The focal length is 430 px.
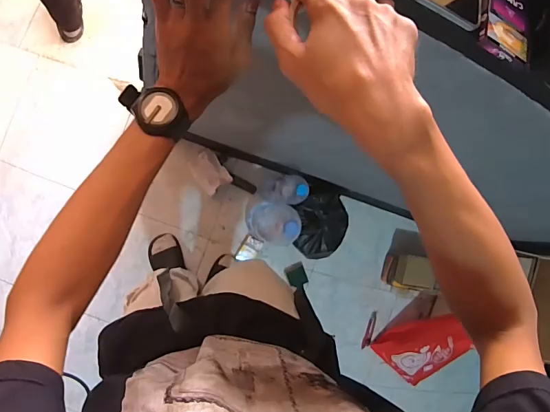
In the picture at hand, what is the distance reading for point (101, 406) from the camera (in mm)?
318

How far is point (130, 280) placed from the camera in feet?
4.386

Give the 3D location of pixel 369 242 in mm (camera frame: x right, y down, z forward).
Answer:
(349, 139, 1552)

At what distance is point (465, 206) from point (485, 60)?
184mm

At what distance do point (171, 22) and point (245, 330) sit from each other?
0.375 meters

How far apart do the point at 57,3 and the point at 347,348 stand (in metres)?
1.583

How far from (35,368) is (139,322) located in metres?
0.283

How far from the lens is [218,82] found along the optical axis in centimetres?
40.8

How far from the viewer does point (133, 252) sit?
1329 mm

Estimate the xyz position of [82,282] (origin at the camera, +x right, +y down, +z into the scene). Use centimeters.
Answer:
(-17.1, 7.4, 35.3)

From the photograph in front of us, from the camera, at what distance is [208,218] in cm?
142.0

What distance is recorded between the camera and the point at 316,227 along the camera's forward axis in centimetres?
143.3

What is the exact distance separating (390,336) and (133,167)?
1.332 m

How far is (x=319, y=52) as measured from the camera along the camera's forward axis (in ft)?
0.918

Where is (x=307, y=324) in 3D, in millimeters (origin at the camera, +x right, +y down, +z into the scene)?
(51, 176, 618)

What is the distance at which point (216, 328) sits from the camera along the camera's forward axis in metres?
0.513

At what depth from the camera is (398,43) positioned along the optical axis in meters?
0.277
